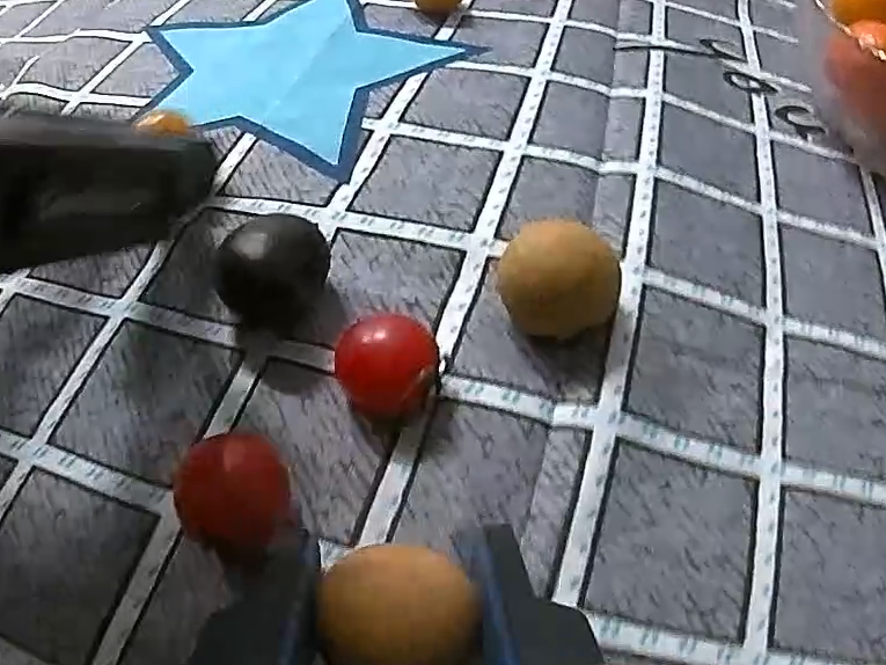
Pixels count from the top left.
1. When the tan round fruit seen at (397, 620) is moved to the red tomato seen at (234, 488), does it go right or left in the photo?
left
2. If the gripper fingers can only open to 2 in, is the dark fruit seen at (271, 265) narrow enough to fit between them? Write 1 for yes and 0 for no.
1
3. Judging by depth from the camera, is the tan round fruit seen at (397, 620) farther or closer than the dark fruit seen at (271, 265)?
closer
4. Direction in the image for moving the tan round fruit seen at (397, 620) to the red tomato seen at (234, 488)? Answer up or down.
up
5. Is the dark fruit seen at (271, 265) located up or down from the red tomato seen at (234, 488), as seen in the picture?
up
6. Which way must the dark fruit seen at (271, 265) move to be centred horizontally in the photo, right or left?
right
